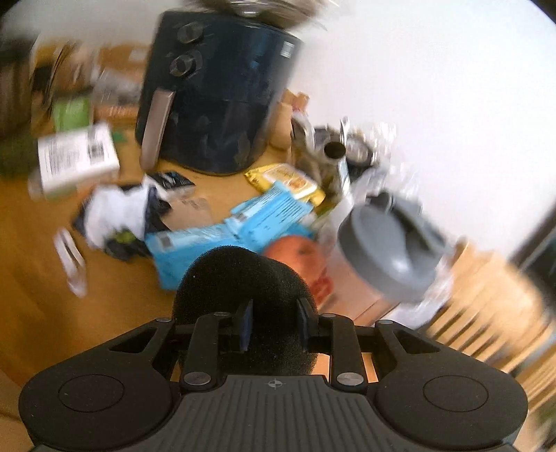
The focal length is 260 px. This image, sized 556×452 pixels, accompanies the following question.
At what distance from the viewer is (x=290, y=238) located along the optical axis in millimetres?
305

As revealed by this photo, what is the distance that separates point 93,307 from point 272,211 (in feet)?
0.86

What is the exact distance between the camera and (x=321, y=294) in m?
0.22

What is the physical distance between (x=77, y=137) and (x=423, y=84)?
0.76 m

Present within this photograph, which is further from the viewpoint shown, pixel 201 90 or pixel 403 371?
pixel 201 90

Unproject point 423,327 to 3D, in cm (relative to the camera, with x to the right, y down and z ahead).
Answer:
(22.1, 12.8, 32.7)

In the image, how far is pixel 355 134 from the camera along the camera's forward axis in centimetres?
41.8

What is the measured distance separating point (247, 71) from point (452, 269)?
425 millimetres

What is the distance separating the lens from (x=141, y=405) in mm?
46

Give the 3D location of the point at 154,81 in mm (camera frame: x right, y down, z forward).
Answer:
(-189, -252, 323)

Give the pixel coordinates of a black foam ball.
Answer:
(243, 278)

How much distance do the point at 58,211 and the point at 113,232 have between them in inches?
5.21

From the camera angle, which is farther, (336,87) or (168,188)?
(336,87)

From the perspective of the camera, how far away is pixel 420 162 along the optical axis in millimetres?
629

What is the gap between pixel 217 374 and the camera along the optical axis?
0.210ft

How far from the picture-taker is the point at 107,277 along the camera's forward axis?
248 millimetres

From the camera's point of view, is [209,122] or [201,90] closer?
[201,90]

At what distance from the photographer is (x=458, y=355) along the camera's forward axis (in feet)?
0.21
